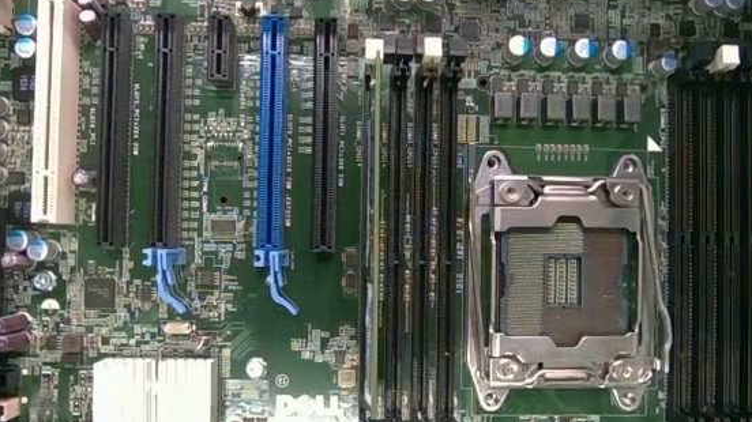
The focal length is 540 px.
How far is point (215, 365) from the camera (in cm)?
20.9
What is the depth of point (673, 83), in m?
0.217
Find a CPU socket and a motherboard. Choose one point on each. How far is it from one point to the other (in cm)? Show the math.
CPU socket: pixel (567, 309), depth ≈ 21.6 cm
Motherboard: pixel (391, 166), depth ≈ 21.6 cm
Offset across the image ≈ 9.1 cm
Depth offset = 21.6 - 21.6 = 0.0 cm
Straight-line distance = √(offset across the image² + depth offset²) = √(9.1² + 0.0²) = 9.1 cm
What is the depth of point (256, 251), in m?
0.203
